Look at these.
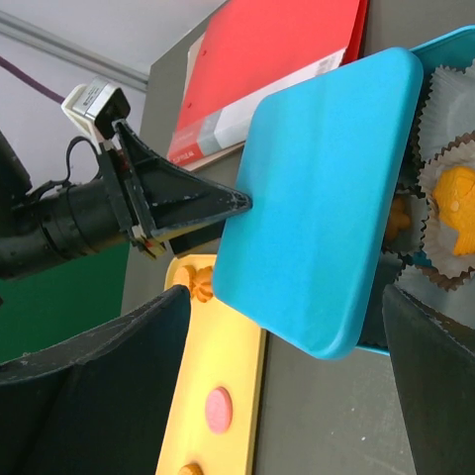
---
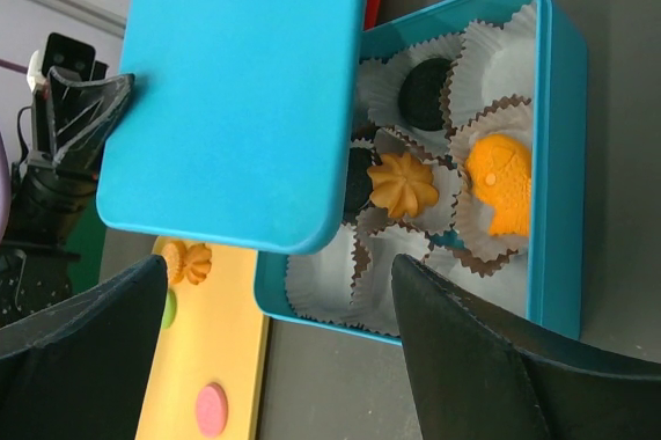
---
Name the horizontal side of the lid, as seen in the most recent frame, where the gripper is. Right.
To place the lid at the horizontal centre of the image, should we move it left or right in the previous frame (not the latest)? Left.
